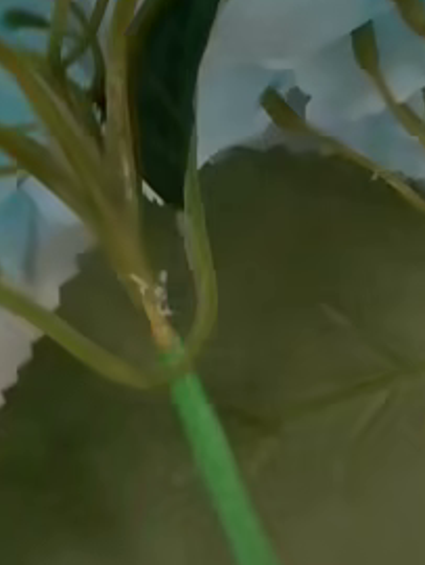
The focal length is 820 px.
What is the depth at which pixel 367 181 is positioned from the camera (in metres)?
0.15

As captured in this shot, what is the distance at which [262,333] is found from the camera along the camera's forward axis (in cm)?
15.6

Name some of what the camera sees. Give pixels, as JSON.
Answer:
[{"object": "green stem", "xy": [227, 492]}]

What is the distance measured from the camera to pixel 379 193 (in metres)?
0.15

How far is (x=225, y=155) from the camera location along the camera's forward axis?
155 millimetres

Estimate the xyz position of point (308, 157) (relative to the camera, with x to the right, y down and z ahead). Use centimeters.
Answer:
(1.8, -2.4, 15.5)

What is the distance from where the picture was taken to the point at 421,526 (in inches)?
6.09

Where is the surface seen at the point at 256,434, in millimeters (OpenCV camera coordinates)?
(8, 27, 155)

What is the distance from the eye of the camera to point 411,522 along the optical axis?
0.507 ft

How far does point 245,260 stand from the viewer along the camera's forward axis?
0.16 meters

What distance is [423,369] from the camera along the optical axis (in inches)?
6.11
